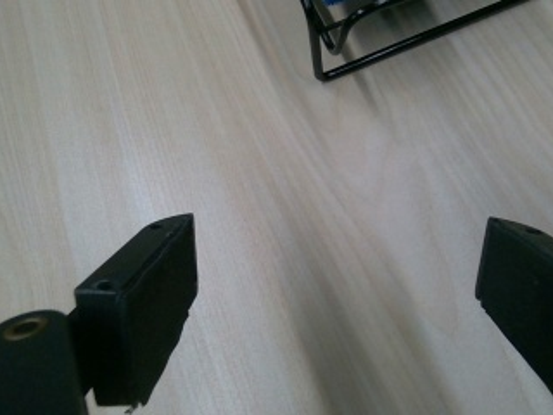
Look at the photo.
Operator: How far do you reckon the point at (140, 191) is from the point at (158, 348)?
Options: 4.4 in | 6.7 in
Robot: 4.4 in
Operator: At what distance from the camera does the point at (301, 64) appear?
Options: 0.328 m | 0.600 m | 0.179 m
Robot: 0.179 m
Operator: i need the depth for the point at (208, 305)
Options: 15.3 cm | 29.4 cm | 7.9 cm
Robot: 15.3 cm
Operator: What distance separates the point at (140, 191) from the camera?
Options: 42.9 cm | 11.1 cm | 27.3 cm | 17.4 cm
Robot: 17.4 cm
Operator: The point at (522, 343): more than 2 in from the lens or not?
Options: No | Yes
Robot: Yes
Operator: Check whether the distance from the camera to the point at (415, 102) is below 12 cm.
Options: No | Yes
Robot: No
